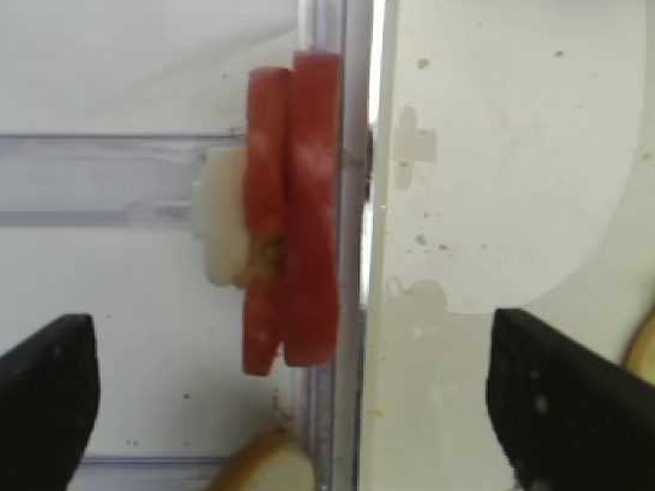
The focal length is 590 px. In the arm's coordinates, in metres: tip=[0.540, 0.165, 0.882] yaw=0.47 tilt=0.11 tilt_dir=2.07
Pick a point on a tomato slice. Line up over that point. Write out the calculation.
Tomato slice: at (310, 289)
Spot straight below the gripper: (292, 283)
Offset right in the image ≈ 0.005 m
Offset up in the image ≈ -0.001 m
Image right, in the arm's axes = (cos(yaw), sin(yaw)) = (cos(0.47), sin(0.47)) = (0.892, 0.453)
Image up, in the arm's axes = (-sin(yaw), cos(yaw)) = (-0.453, 0.892)
Move = offset right * image right + offset up * image up = 0.005 * (0.892, 0.453) + (-0.001) * (-0.453, 0.892) = (0.005, 0.001) m
Goal = tip + move = (0.540, 0.165) + (0.005, 0.001) = (0.545, 0.166) m
Length of the move = sqrt(0.005^2 + 0.001^2) = 0.005 m
Lined up before moving (within 0.02 m)? 0.005 < 0.02, so yes
